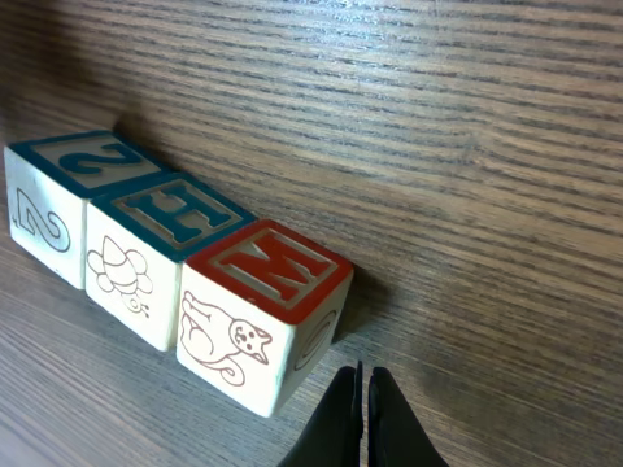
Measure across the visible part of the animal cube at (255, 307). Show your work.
Actual span ≈ 4.1 cm
Endpoints: (208, 380), (301, 237)
Span in the image = √((301 − 208)² + (380 − 237)²) = 171 px
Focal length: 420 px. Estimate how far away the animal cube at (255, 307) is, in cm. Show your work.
Distance = focal length × actual span ÷ span in the image = 420 × 4.1 ÷ 171 = 10.1 cm
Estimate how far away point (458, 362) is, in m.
0.10
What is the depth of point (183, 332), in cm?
9.8
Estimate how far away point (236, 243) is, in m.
0.10
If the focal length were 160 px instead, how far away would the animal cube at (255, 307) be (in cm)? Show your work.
Distance = focal length × actual span ÷ span in the image = 160 × 4.1 ÷ 171 = 3.8 cm
